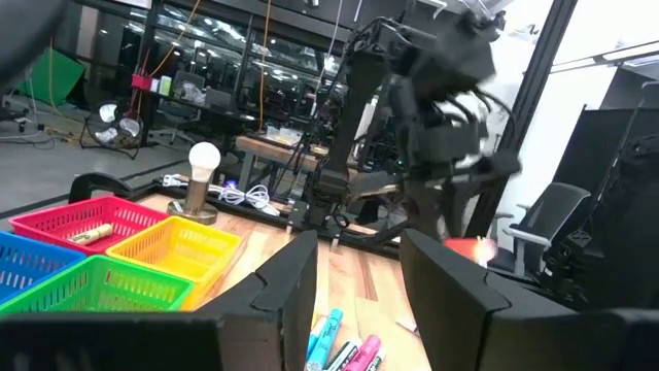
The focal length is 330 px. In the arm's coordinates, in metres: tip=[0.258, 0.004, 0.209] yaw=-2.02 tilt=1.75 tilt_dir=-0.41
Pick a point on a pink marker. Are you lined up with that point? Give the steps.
Pink marker: pixel (367, 351)
Spot straight below the gripper: below the image
Offset right in the image ≈ 0.083 m
Offset up in the image ≈ 0.251 m
Image right, in the arm's axes = (cos(yaw), sin(yaw)) = (cos(-2.02), sin(-2.02)) = (-0.434, -0.901)
Image up, in the arm's axes = (-sin(yaw), cos(yaw)) = (0.901, -0.434)
Move = offset right × image right + offset up × image up = 0.083 × (-0.434, -0.901) + 0.251 × (0.901, -0.434) = (0.190, -0.184) m
New position = tip + move = (0.258, 0.004) + (0.190, -0.184) = (0.448, -0.180) m
Distance to move = √(0.190² + (-0.184)²) = 0.264 m
Lined up (within 0.02 m)? 0.264 ≥ 0.02, so no
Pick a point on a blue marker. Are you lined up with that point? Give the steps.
Blue marker: pixel (319, 356)
Spot straight below the gripper: below the image
Offset right in the image ≈ 0.026 m
Offset up in the image ≈ 0.227 m
Image right, in the arm's axes = (cos(yaw), sin(yaw)) = (cos(-2.02), sin(-2.02)) = (-0.434, -0.901)
Image up, in the arm's axes = (-sin(yaw), cos(yaw)) = (0.901, -0.434)
Move = offset right × image right + offset up × image up = 0.026 × (-0.434, -0.901) + 0.227 × (0.901, -0.434) = (0.193, -0.122) m
New position = tip + move = (0.258, 0.004) + (0.193, -0.122) = (0.451, -0.118) m
Distance to move = √(0.193² + (-0.122)²) = 0.228 m
Lined up (within 0.02 m)? 0.228 ≥ 0.02, so no
